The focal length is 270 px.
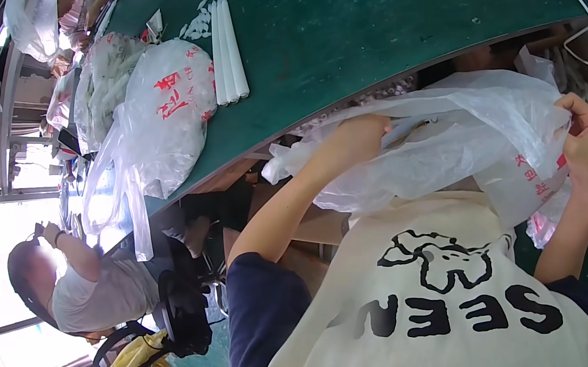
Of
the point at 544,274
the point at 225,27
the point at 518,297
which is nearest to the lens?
the point at 518,297

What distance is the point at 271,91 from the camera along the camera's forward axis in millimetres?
374

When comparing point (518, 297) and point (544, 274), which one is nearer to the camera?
point (518, 297)

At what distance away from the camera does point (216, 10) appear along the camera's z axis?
16.95 inches

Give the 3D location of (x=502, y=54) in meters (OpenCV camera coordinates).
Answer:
(0.552, -0.374, 0.507)

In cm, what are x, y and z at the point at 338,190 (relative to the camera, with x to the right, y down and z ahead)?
(6.3, 1.0, 37.1)

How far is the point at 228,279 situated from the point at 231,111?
25.4 centimetres

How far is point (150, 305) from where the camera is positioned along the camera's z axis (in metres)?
0.826

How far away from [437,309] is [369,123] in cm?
24.7

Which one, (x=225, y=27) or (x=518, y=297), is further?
(x=225, y=27)

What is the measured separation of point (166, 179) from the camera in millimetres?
442

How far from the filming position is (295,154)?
34.3cm

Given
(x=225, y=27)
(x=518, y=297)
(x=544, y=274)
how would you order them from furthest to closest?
(x=225, y=27)
(x=544, y=274)
(x=518, y=297)

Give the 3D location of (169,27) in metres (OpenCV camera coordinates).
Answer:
(-0.321, -0.364, 0.514)

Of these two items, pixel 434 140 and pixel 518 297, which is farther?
pixel 434 140

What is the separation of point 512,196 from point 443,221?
128 millimetres

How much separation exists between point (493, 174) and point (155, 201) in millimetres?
599

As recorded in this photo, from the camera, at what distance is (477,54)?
605mm

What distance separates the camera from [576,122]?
153 mm

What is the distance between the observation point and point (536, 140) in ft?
0.459

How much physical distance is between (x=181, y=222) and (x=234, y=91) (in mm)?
1058

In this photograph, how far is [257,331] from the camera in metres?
0.228

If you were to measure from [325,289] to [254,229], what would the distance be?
115mm
